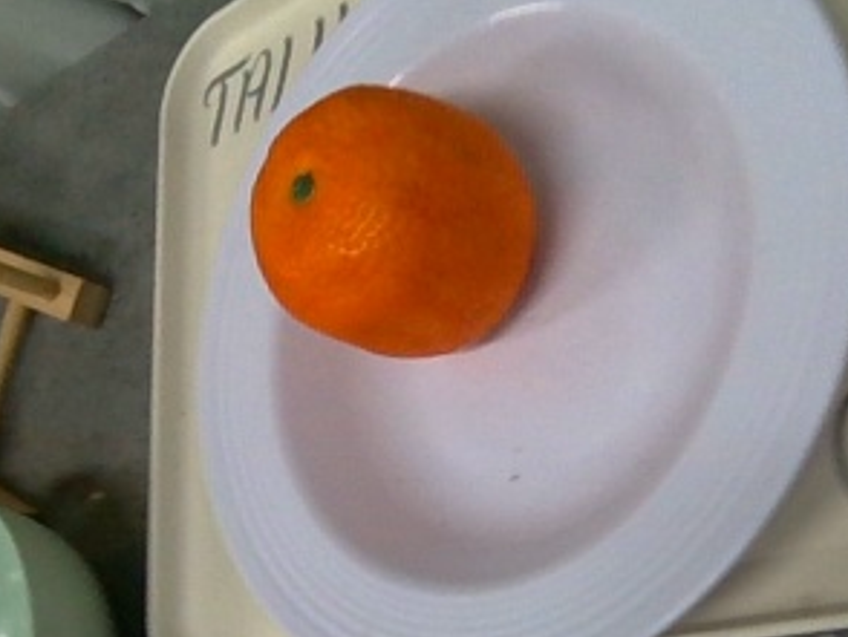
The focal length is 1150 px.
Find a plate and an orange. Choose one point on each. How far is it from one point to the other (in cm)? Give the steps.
Plate: at (483, 523), depth ~ 33.2 cm
Orange: at (393, 211), depth ~ 29.3 cm
Offset in the image plane ~ 8.4 cm
Depth offset = 33.2 - 29.3 = 3.9 cm
Straight-line distance = sqrt(offset in the image plane**2 + depth offset**2) = sqrt(8.4**2 + 3.9**2) = 9.3 cm
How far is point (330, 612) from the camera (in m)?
0.331
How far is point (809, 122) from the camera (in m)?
0.262
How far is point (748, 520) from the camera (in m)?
0.252
